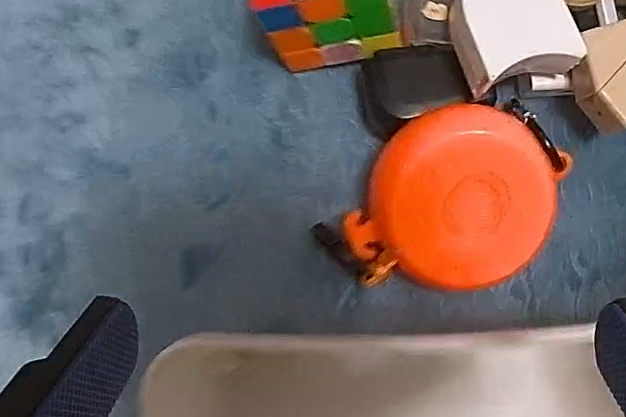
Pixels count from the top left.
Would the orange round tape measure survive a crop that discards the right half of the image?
No.
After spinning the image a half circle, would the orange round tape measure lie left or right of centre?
Left.
